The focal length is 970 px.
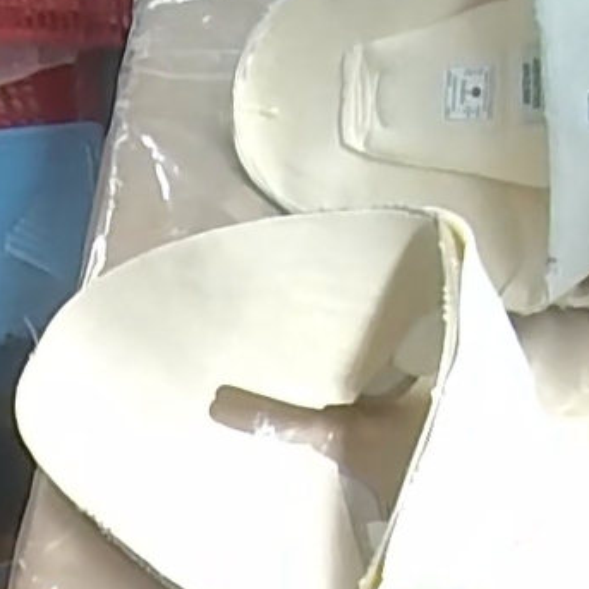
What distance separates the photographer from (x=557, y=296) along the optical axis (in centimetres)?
46.4

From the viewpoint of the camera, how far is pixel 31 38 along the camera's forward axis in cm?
120.4

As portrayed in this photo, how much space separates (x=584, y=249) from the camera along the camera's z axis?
0.452 meters

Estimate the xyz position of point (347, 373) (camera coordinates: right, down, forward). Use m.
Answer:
(0.024, 0.036, 0.436)

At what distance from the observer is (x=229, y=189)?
21.24 inches

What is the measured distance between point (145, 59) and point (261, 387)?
10.49 inches

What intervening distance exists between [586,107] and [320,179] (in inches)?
6.18

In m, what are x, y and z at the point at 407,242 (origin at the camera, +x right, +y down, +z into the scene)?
(0.049, -0.022, 0.421)

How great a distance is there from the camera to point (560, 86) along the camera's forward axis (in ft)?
1.371

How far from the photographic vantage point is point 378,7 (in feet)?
1.669

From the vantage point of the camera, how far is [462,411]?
367 mm

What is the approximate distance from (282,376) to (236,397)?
2.3 centimetres

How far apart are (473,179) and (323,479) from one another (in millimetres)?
176

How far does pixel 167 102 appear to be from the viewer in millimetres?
587

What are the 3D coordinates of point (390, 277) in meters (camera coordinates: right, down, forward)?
(0.042, -0.007, 0.425)

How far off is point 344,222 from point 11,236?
518mm

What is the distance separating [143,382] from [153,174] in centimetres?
14.9

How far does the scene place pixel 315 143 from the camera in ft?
1.759
